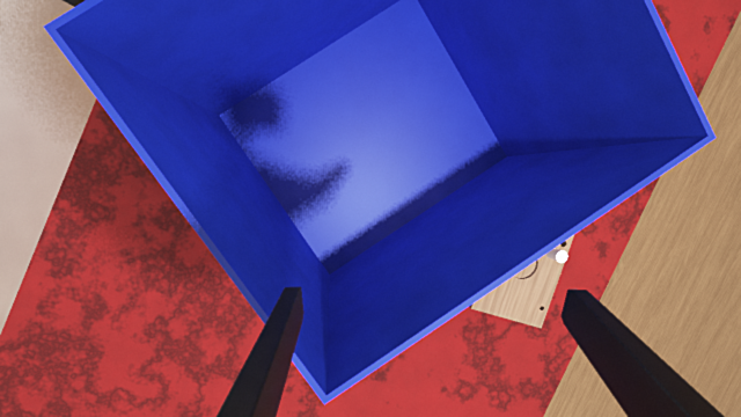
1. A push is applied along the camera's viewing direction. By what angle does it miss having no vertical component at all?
Roughly 82 degrees
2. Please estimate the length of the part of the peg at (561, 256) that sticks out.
Roughly 2.2 centimetres
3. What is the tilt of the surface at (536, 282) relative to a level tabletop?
Roughly 1 degree
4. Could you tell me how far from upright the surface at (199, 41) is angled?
Roughly 0 degrees
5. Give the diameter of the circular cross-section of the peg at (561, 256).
Roughly 1.6 centimetres
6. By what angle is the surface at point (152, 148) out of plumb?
Roughly 0 degrees
